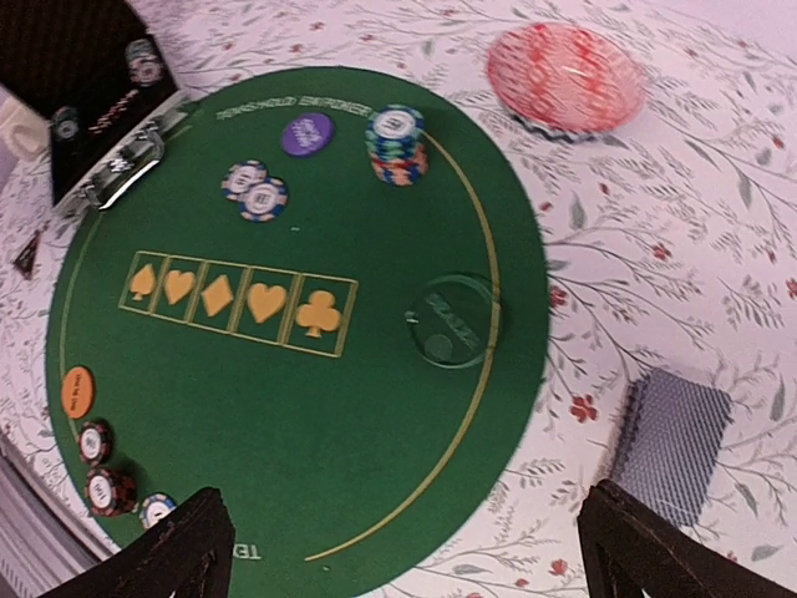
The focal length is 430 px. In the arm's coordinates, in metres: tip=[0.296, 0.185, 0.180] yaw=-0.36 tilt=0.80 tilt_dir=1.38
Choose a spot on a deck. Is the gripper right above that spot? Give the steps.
Deck: at (673, 442)
Where the gripper would land: (452, 470)
Offset right in the image ≈ 0.133 m
Offset up in the image ≈ 0.003 m
Image right, in the arm's axes = (cos(yaw), sin(yaw)) = (cos(-0.36), sin(-0.36)) = (0.936, -0.352)
Image up, in the arm's axes = (-sin(yaw), cos(yaw)) = (0.352, 0.936)
Move = offset right × image right + offset up × image up = 0.133 × (0.936, -0.352) + 0.003 × (0.352, 0.936) = (0.126, -0.044) m
Goal = tip + move = (0.296, 0.185) + (0.126, -0.044) = (0.422, 0.141) m
Distance to move = √(0.126² + (-0.044)²) = 0.133 m
Lined up (within 0.02 m)? 0.133 ≥ 0.02, so no
